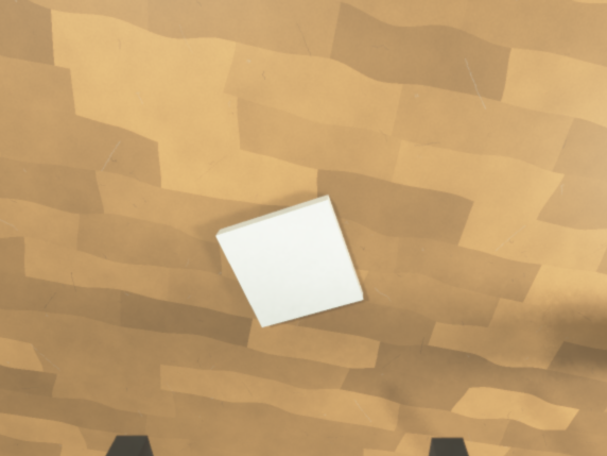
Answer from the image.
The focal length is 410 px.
fingers to the tile forward along the gripper's axis (millimetres)	143
required lateral move for the spot at (480, 452)	right
the spot at (186, 420) side-to-side offset relative to the gripper (millimetres)	left: 99
gripper aim correction toward the spot at (519, 23) (millimetres)	right: 95, then up: 95
fingers to the spot at (186, 420) forward along the gripper's axis (millimetres)	152
